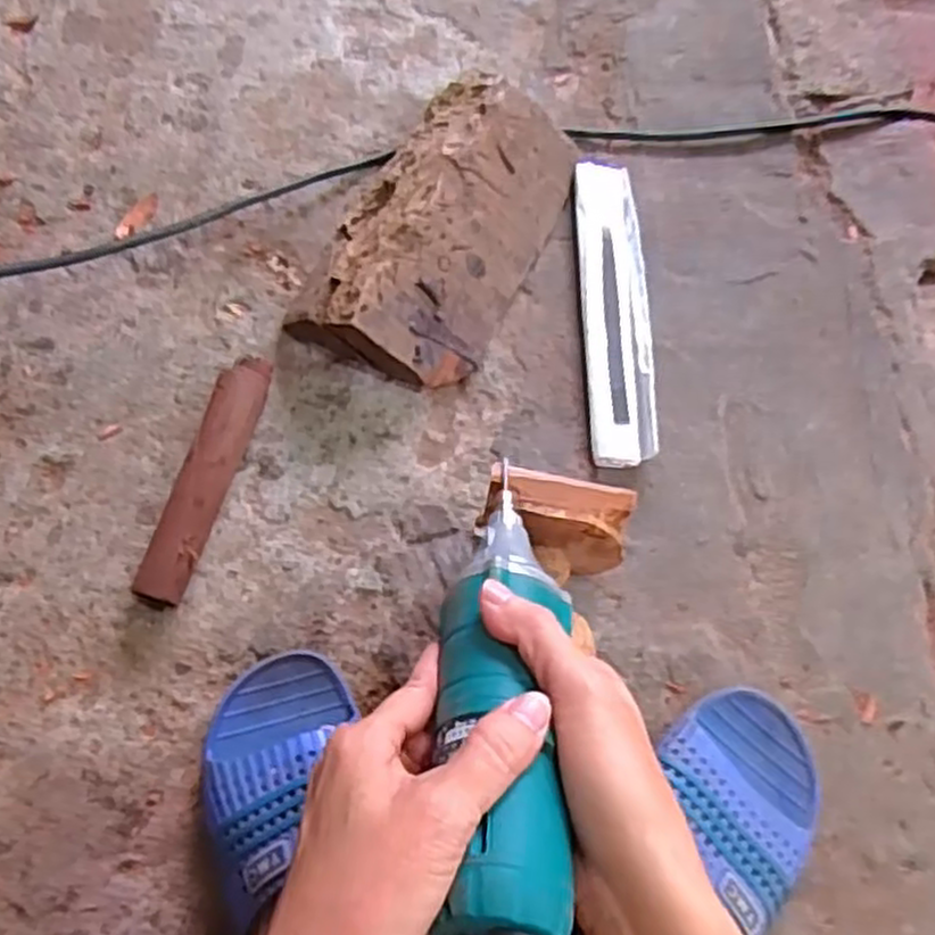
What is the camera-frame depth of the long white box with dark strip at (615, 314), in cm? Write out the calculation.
Edge pixels: (605, 164), (626, 468)
True span parallel to the image plane ≈ 19.9 cm
Span in the image = √((626 - 605)² + (468 - 164)²) = 305 px
Focal length ≈ 850 px
Distance from the camera = focal length · true span / span in the image = 850 · 19.9 / 305 = 55.5 cm
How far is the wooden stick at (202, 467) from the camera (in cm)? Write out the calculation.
Edge pixels: (257, 357), (153, 604)
True span parallel to the image plane ≈ 15.7 cm
Span in the image = √((257 - 153)² + (604 - 357)²) = 268 px
Distance from the camera = focal length · true span / span in the image = 850 · 15.7 / 268 = 49.8 cm
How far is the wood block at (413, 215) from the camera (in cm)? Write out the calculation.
Edge pixels: (520, 90), (366, 365)
True span parallel to the image plane ≈ 20.1 cm
Span in the image = √((520 - 366)² + (365 - 90)²) = 315 px
Distance from the camera = focal length · true span / span in the image = 850 · 20.1 / 315 = 54.2 cm
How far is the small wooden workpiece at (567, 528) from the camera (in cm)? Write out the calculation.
Edge pixels: (477, 519), (624, 550)
True span parallel to the image plane ≈ 7.9 cm
Span in the image = √((624 - 477)² + (550 - 519)²) = 150 px
Distance from the camera = focal length · true span / span in the image = 850 · 7.9 / 150 = 44.8 cm
